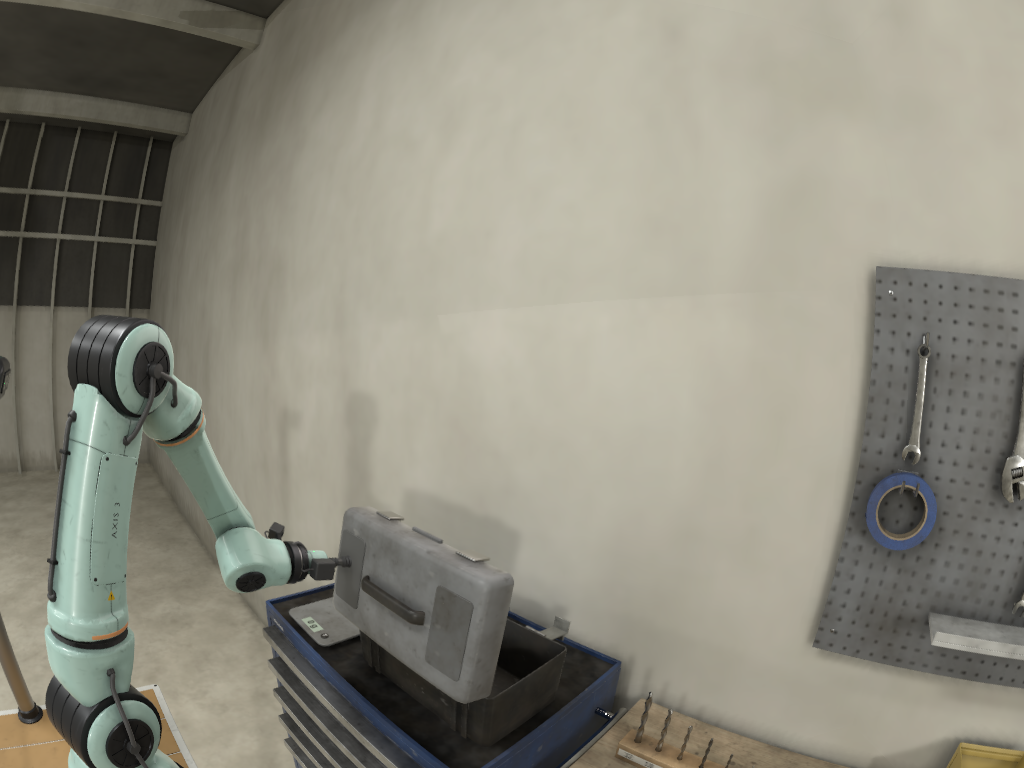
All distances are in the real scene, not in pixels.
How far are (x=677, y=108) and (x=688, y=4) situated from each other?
0.849ft

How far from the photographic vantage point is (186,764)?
481 millimetres

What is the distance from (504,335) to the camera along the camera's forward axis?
1122mm

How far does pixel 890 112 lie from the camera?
0.570 meters

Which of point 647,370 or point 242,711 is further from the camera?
point 242,711

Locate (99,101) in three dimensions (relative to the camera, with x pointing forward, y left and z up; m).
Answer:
(3.006, 3.800, 2.602)

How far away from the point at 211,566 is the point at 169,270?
8.831 feet

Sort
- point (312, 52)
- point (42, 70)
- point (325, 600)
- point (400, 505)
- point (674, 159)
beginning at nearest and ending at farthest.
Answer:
point (674, 159)
point (325, 600)
point (400, 505)
point (312, 52)
point (42, 70)

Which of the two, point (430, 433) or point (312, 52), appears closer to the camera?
point (430, 433)

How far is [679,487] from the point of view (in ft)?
2.808

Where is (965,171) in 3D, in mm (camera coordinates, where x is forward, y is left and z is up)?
(501, -698, 327)

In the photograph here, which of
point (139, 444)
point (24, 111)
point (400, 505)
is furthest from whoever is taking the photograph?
point (24, 111)

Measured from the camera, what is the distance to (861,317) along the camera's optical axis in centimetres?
64.3

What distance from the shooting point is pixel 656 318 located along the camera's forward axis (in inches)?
34.72

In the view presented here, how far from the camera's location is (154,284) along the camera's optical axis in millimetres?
4400

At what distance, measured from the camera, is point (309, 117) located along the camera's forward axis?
1.832m

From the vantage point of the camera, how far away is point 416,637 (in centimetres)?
67.7

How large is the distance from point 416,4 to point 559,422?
1.480 meters

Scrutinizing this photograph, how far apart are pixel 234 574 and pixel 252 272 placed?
77.63 inches

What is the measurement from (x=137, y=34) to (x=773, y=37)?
3991mm

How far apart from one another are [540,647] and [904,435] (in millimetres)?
712

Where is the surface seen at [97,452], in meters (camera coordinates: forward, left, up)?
(0.372, 0.404, -0.067)
